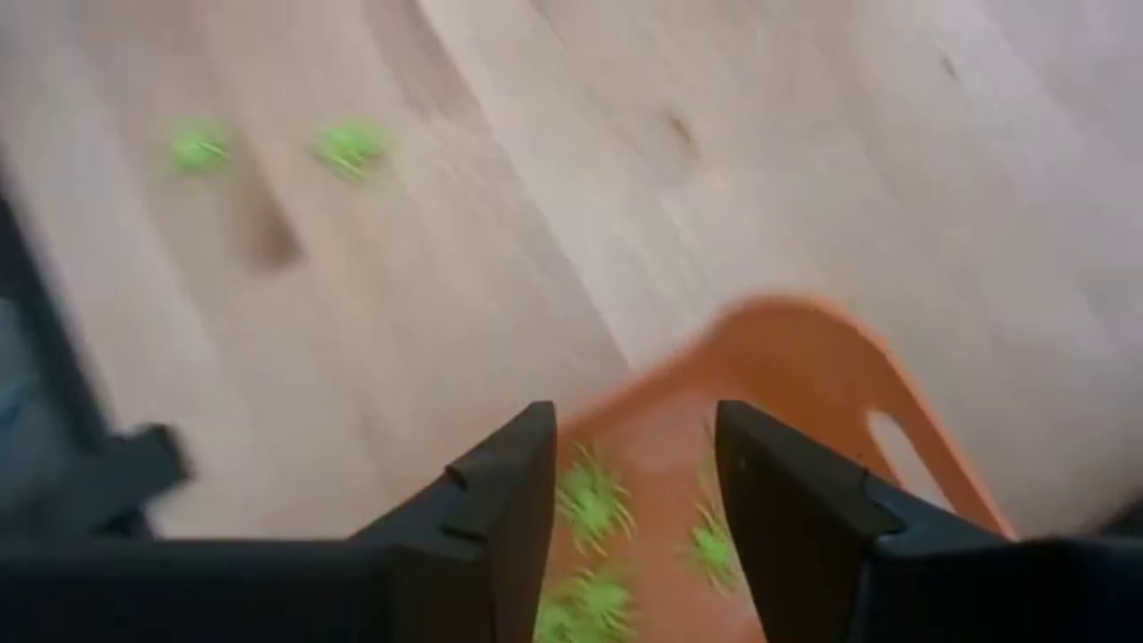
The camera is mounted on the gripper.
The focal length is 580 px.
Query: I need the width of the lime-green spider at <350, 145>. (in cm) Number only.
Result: 2.6
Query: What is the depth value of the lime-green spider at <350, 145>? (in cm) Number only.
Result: 26.4
